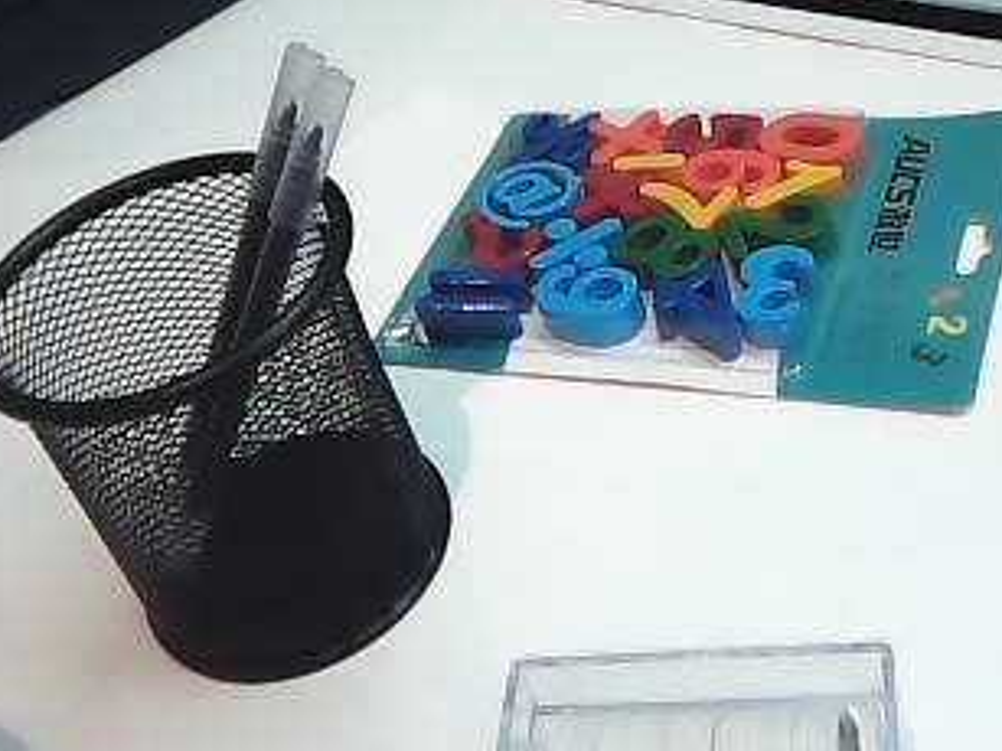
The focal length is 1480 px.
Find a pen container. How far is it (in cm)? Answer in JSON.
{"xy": [256, 488], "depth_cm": 33.0}
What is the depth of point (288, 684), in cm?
36.0
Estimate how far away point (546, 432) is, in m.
0.406
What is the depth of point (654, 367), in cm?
41.3
